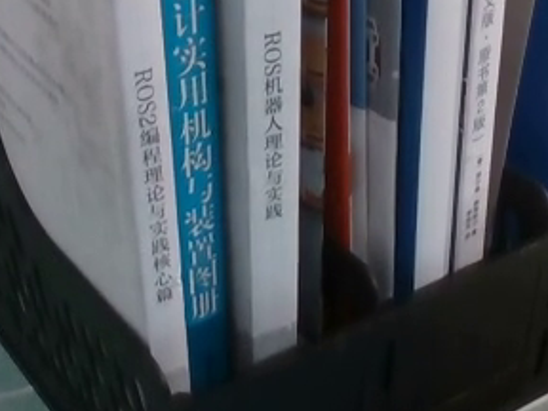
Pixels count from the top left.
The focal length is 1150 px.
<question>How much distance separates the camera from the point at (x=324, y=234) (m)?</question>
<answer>0.396</answer>
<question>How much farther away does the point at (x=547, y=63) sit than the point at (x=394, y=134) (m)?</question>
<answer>0.071</answer>
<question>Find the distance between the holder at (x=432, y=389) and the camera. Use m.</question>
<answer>0.433</answer>
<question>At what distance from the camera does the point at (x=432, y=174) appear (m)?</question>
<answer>0.376</answer>
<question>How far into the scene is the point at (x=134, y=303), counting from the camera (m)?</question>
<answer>0.363</answer>
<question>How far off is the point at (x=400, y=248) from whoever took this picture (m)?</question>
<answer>0.393</answer>
